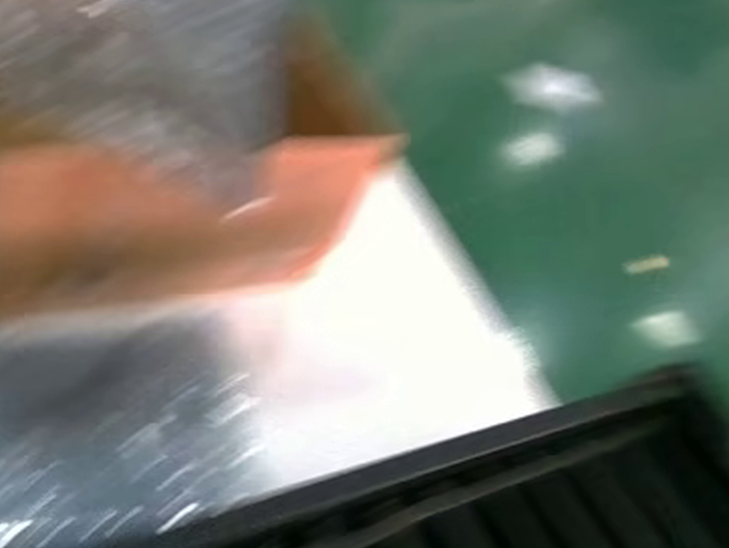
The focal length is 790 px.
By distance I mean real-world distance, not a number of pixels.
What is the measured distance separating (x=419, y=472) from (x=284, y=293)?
29.2 cm

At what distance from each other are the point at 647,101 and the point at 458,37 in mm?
824

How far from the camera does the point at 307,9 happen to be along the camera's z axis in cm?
262.3

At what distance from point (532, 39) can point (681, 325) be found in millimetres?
1432

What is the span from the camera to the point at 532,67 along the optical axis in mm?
3002

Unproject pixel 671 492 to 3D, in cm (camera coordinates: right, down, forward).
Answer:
(20.1, 14.4, 54.0)

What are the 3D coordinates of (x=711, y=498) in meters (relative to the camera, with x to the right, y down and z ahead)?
(0.229, 0.149, 0.547)

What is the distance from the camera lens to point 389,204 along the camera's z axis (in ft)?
2.743

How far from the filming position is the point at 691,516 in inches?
20.96

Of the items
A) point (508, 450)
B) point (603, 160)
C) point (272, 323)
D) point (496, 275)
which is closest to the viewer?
point (508, 450)

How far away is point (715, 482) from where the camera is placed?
55.2 centimetres

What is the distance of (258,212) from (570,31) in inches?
122.71

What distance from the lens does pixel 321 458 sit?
1.922 feet

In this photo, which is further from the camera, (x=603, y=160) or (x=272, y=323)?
(x=603, y=160)

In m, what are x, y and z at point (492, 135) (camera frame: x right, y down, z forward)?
(0.396, -0.434, 2.531)

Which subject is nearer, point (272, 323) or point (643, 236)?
point (272, 323)

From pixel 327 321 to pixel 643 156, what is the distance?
2436mm

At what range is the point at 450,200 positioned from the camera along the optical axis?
219.5 cm

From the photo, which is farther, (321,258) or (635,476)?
(321,258)

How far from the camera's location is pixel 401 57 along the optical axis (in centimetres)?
265.4

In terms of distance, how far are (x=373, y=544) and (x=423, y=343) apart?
0.311 metres

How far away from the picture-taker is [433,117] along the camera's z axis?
2467 mm

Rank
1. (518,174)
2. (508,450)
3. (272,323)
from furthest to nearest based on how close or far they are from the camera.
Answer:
(518,174) → (272,323) → (508,450)
